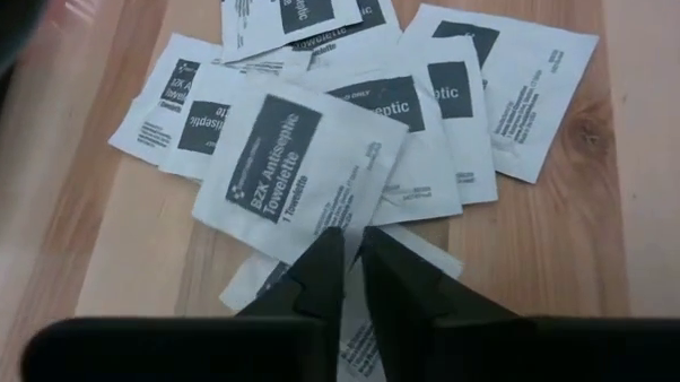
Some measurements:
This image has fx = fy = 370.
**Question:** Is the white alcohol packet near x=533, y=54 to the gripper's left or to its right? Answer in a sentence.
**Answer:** From the hand's current position, the white alcohol packet near x=533, y=54 is to the right.

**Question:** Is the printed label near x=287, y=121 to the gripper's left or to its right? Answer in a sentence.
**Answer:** From the hand's current position, the printed label near x=287, y=121 is to the left.

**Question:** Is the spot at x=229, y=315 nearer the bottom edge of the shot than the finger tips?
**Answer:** Yes.

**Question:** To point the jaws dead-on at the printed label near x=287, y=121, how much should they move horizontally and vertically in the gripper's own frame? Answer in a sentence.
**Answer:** It's 2.2 centimeters left and 3.2 centimeters up in the gripper's frame.

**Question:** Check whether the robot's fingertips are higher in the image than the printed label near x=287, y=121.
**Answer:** No.

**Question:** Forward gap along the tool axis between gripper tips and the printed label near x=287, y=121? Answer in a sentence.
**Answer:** The fingertips would draw even with the printed label near x=287, y=121 after a forward move of 3.0 centimeters.

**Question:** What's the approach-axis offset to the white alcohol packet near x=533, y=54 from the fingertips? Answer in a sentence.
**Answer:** The gripper's remaining advance to be level with the white alcohol packet near x=533, y=54 is 2.5 centimeters.

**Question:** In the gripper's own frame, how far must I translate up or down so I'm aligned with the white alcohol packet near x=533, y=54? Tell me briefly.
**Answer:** Go 5.4 centimeters up.

